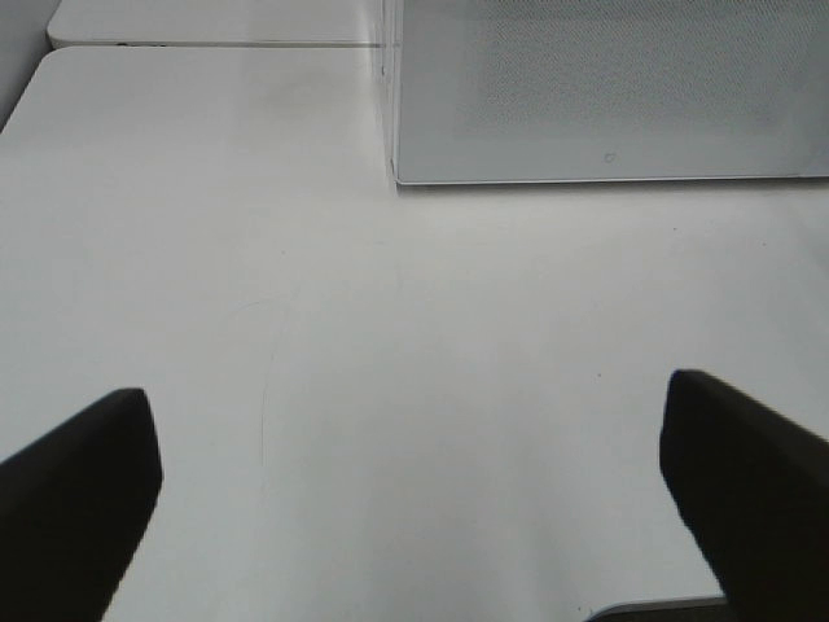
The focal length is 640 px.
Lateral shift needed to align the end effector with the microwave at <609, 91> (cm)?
Right by 15.2 cm.
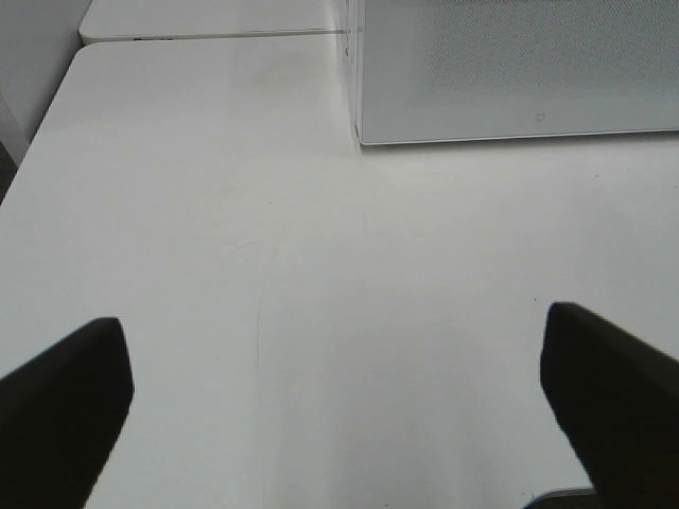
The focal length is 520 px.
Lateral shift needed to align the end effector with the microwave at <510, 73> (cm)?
Right by 16.1 cm.
